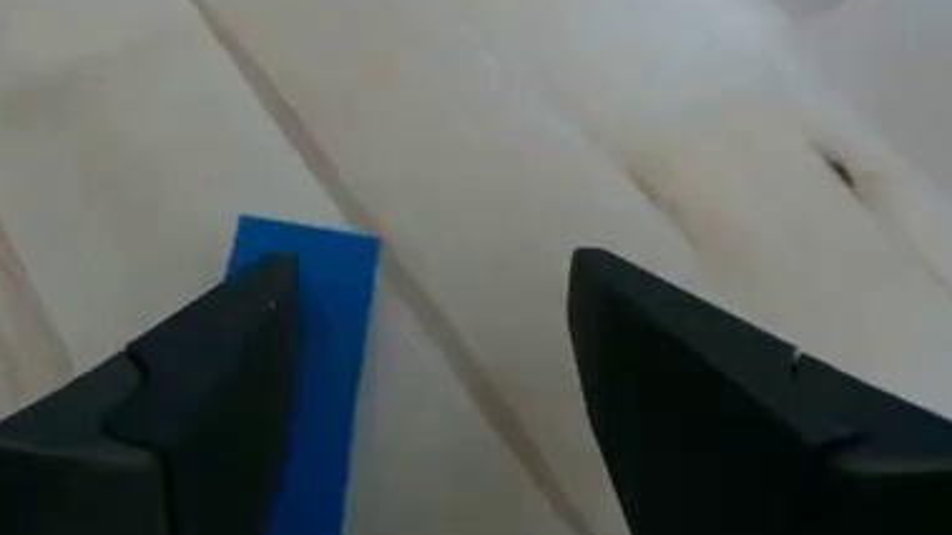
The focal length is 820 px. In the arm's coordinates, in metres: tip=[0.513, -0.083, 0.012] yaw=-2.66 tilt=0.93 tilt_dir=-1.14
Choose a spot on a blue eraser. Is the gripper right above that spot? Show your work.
Blue eraser: pixel (312, 380)
Going straight down, the gripper lands at: (429, 318)
Gap right in the picture: about -0.016 m
Gap up in the picture: about -0.011 m
Picture right, in the arm's axes = (cos(yaw), sin(yaw)) = (cos(-2.66), sin(-2.66)) = (-0.886, -0.463)
Picture up, in the arm's axes = (-sin(yaw), cos(yaw)) = (0.463, -0.886)
Move = gap right * picture right + gap up * picture up = -0.016 * (-0.886, -0.463) + (-0.011) * (0.463, -0.886) = (0.009, 0.017) m
Target = tip + move = (0.513, -0.083) + (0.009, 0.017) = (0.522, -0.066) m
Length of the move = sqrt(0.009^2 + 0.017^2) = 0.019 m
Lined up (within 0.02 m)? 0.019 < 0.02, so yes
